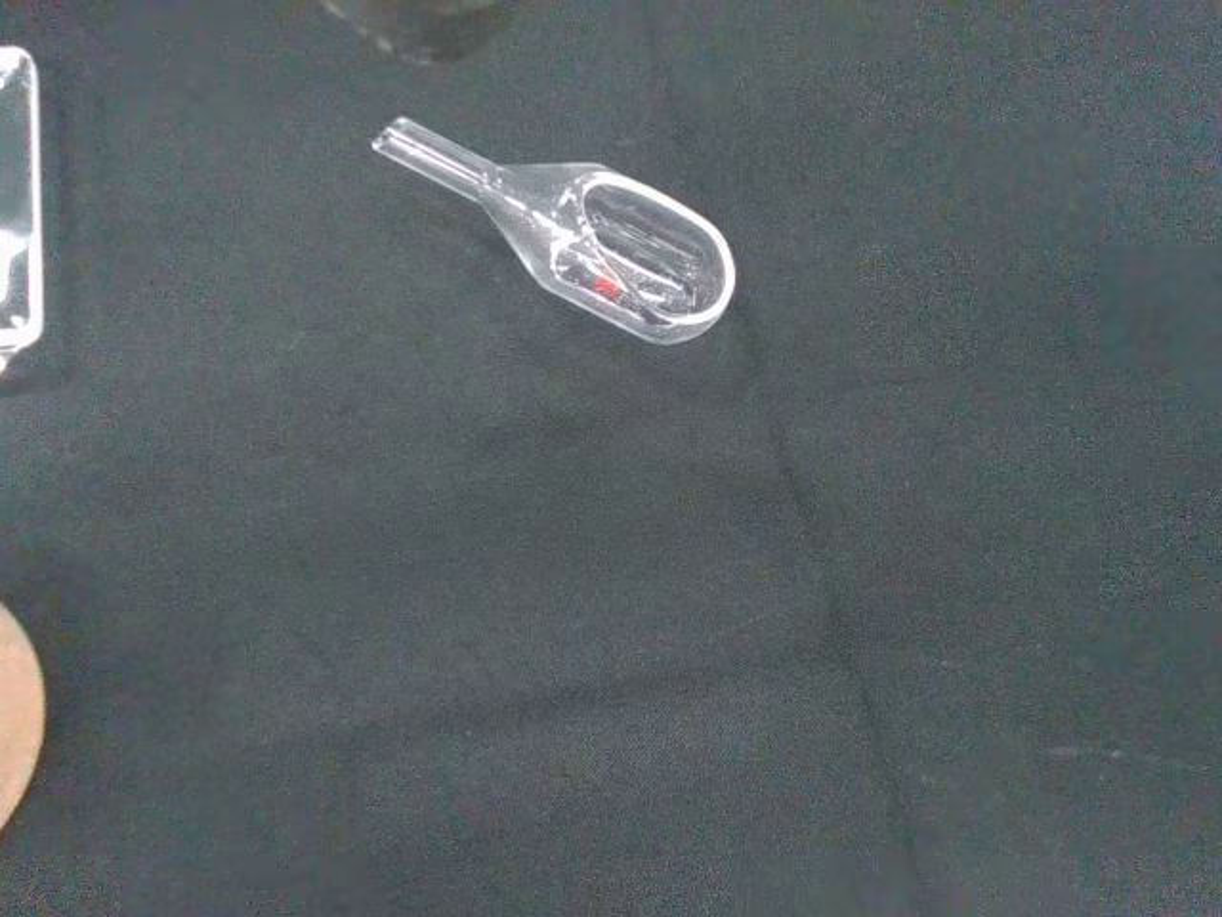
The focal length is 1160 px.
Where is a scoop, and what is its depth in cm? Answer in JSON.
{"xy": [604, 239], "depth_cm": 30.9}
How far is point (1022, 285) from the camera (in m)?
0.337
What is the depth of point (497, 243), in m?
0.324
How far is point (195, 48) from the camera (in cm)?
34.2
